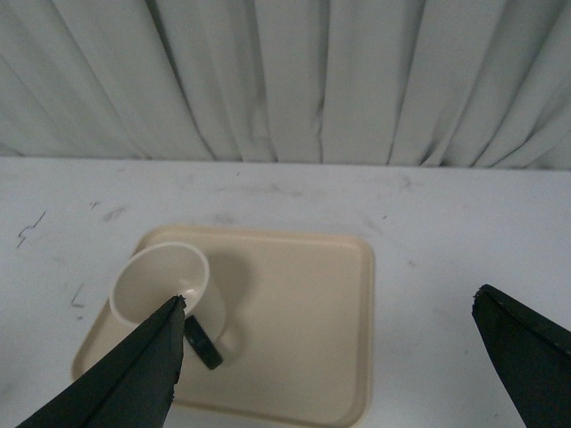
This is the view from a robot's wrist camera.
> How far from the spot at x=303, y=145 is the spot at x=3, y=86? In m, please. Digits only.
0.447
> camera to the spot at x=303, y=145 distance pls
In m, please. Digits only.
0.522
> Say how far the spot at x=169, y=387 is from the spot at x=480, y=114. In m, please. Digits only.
0.469
